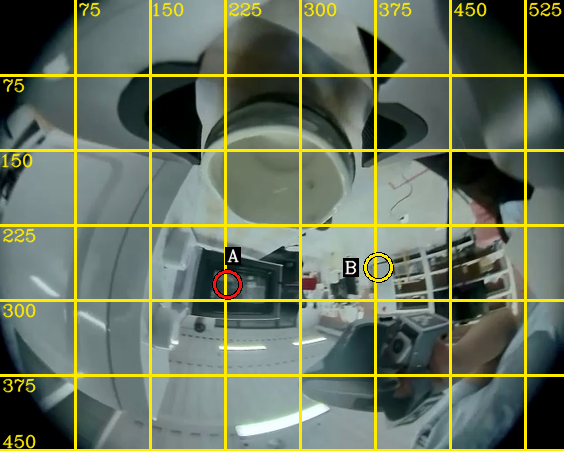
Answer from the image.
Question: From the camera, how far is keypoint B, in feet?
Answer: 12.2

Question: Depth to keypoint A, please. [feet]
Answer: 1.5

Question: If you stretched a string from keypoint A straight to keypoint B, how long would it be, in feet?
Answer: 15.8

